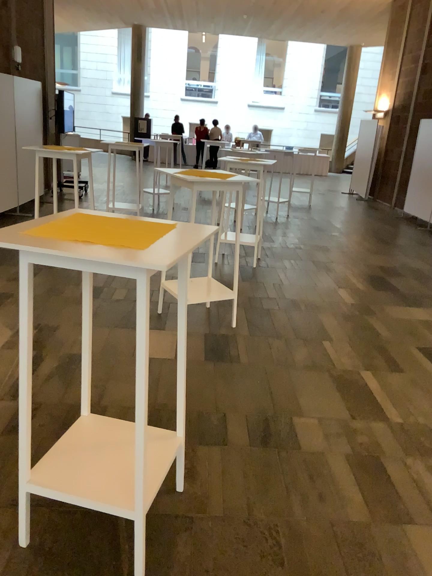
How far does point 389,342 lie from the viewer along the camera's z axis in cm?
381

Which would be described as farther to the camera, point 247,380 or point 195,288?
point 195,288

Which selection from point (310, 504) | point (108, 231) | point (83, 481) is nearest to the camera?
point (108, 231)

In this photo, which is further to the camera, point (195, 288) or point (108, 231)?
point (195, 288)

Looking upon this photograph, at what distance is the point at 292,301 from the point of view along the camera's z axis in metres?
4.50

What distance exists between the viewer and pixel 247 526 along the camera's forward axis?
1.95m

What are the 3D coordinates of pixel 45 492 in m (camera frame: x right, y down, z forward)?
(-0.61, 0.73, 1.69)

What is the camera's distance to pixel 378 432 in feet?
8.67

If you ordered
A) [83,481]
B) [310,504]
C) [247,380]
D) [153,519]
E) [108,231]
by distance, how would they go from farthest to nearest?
[247,380] → [310,504] → [153,519] → [83,481] → [108,231]

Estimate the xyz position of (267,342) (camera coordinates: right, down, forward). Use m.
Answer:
(0.39, 0.42, 3.64)

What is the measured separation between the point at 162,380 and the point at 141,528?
4.31 feet

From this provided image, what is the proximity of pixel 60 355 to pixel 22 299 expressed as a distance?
1.75 m

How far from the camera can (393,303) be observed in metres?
4.63

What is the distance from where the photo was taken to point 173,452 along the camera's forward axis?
1927mm

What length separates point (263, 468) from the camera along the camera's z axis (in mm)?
2303

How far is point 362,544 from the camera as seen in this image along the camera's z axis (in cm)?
191

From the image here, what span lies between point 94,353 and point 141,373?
1.68m

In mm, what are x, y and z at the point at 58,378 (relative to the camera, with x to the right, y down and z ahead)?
(-959, 555, 2900)

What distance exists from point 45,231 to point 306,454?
1.70 metres

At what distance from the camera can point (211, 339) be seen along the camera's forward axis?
3561 mm

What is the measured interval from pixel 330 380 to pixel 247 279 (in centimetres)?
198

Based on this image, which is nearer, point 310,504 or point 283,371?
point 310,504

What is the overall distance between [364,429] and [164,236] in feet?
5.82
